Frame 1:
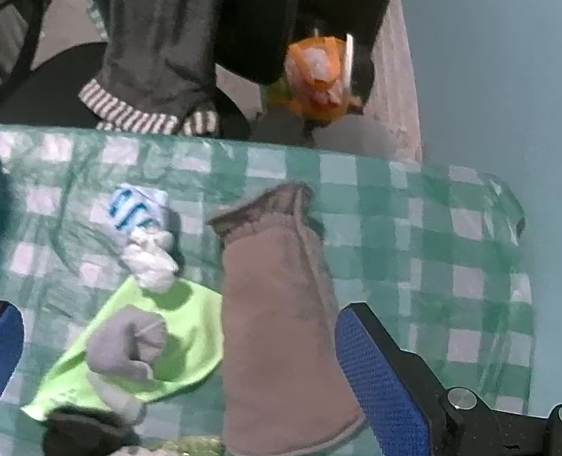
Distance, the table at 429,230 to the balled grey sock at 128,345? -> I get 29 centimeters.
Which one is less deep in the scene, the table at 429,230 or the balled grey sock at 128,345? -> It looks like the balled grey sock is nearer.
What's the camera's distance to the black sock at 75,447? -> Somewhere near 26 centimeters.
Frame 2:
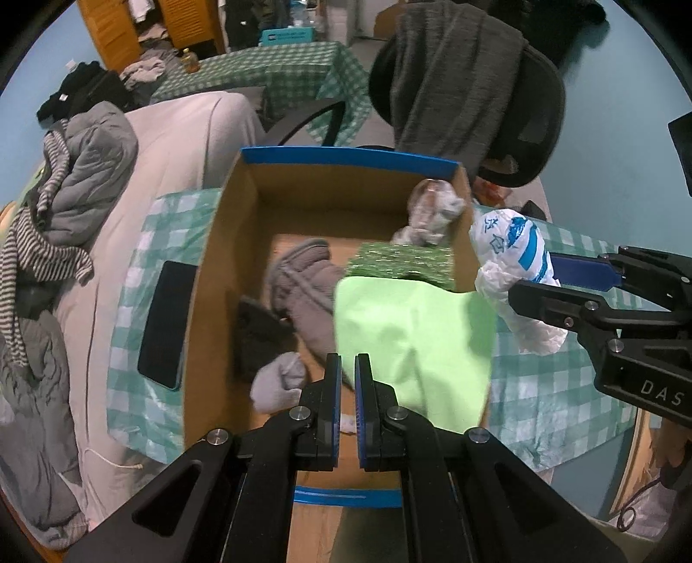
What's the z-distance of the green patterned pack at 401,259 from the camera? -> Its depth is about 25 centimeters.
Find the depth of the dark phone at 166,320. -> Approximately 28 centimeters.
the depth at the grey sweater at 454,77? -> It's about 39 centimeters away.
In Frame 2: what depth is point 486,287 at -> It's roughly 13 centimeters from the lens.
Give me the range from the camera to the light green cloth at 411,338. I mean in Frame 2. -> The light green cloth at 411,338 sits about 20 centimeters away.
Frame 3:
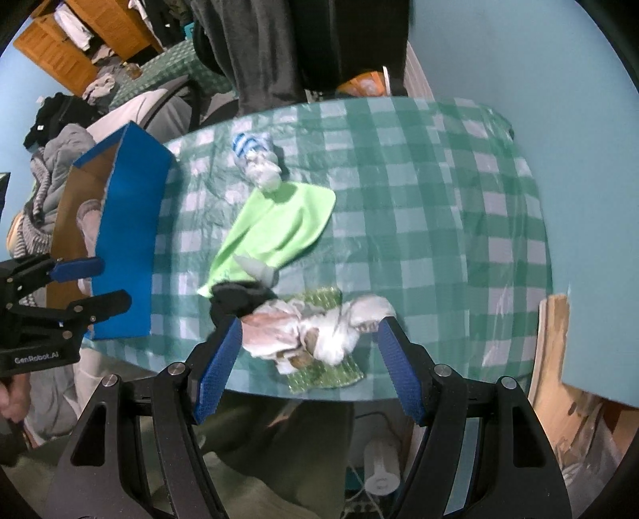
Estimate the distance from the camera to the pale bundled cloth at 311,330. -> I'd say 21 centimeters.
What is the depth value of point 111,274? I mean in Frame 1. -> I'd estimate 35 centimeters.
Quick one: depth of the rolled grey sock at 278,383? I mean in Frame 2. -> 23 centimeters or so.
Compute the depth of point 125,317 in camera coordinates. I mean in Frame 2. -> Estimated at 28 centimeters.
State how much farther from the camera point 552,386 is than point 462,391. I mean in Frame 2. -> It's 10 centimeters farther away.
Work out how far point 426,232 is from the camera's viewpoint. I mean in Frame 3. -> Looks like 25 centimeters.
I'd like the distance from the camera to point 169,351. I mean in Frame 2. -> Roughly 27 centimeters from the viewpoint.
